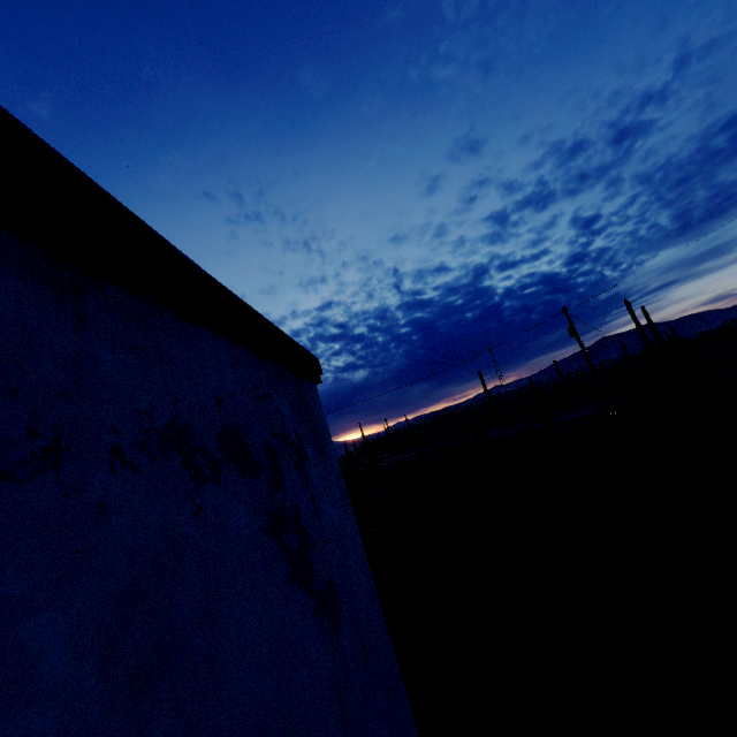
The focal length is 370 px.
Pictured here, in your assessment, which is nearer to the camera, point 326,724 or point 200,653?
point 200,653

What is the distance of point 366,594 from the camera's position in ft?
9.82

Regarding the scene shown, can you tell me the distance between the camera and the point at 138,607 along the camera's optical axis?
93cm

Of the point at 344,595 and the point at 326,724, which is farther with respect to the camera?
the point at 344,595

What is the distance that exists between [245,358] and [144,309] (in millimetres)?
818

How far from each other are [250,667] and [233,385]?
116 cm

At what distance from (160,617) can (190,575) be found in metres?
0.16

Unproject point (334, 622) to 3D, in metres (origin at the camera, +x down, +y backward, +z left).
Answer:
(1.47, -2.14, 0.20)

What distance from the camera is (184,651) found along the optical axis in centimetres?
102

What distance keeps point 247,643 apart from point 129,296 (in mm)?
1291

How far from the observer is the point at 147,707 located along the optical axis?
34.0 inches

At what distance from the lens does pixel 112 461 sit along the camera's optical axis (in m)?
1.00

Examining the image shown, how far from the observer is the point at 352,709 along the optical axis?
1.98m

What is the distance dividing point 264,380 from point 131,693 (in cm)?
164

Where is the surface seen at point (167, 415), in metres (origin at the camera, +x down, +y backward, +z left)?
(0.16, -1.29, 0.70)

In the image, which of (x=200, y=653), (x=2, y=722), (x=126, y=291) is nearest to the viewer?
(x=2, y=722)

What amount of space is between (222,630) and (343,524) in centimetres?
189

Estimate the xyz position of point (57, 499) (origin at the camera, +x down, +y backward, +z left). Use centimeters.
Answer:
(29, -82, 69)

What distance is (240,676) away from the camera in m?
1.21

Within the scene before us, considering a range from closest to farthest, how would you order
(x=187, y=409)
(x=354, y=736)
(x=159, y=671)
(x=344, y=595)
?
1. (x=159, y=671)
2. (x=187, y=409)
3. (x=354, y=736)
4. (x=344, y=595)

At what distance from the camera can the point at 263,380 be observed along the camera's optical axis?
231cm

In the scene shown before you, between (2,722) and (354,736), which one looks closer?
(2,722)

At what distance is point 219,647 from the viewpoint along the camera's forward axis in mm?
1157
